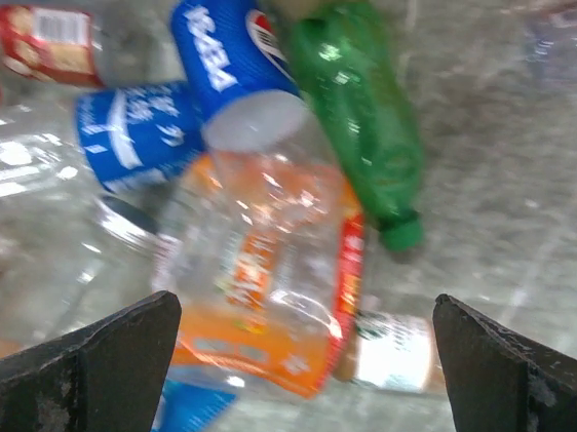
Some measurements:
In the pointing direction, the distance still to close between the jaws and the green bottle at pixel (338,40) is 17.9 cm.
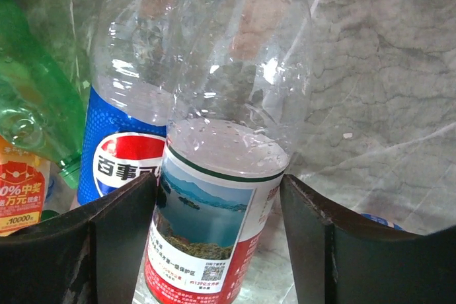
In the pointing direction, the distance still to close between the jaws and the green bottle is 7.2 cm.
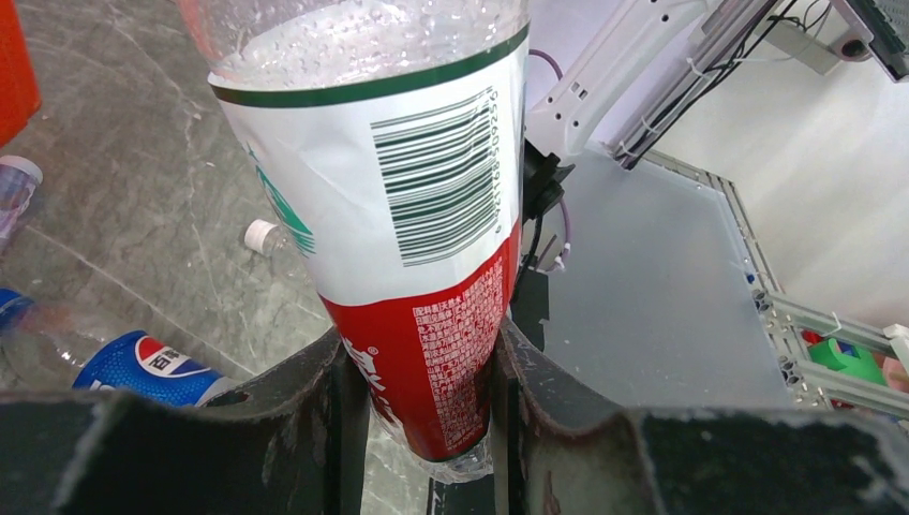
In the pointing direction, the distance still to close between the jaws and the Pepsi bottle at pixel (71,346) is 8.8 cm.
